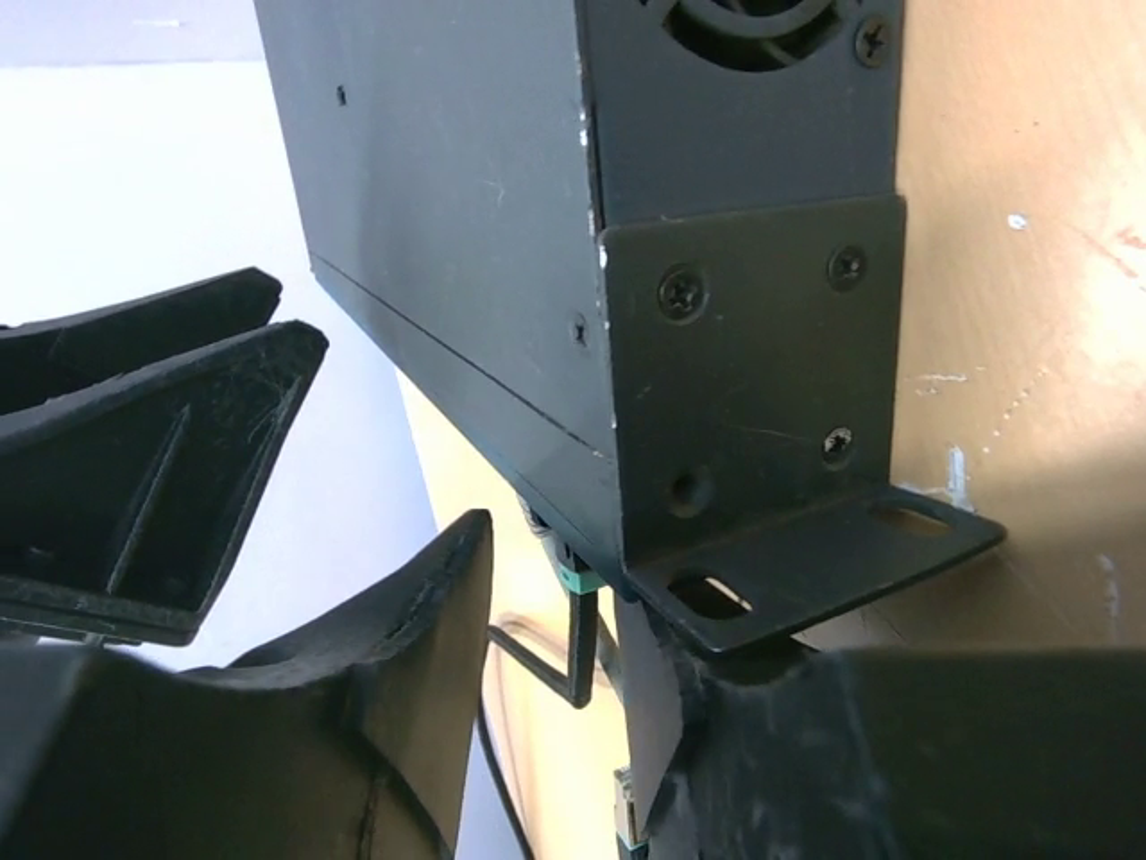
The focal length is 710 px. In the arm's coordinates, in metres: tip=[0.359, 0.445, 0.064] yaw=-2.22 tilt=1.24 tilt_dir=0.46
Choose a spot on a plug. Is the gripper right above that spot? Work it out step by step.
Plug: at (568, 581)
Going straight down, the gripper lands at: (551, 526)
Offset right in the image: about 0.006 m
Offset up in the image: about -0.010 m
Image right, in the arm's axes = (cos(yaw), sin(yaw)) = (cos(-2.22), sin(-2.22)) = (-0.605, -0.797)
Image up, in the arm's axes = (-sin(yaw), cos(yaw)) = (0.797, -0.605)
Move = offset right * image right + offset up * image up = 0.006 * (-0.605, -0.797) + (-0.010) * (0.797, -0.605) = (-0.012, 0.001) m
Target = tip + move = (0.359, 0.445) + (-0.012, 0.001) = (0.347, 0.446) m
Length of the move = sqrt((-0.012)^2 + 0.001^2) = 0.012 m
Lined up (within 0.02 m)? 0.012 < 0.02, so yes
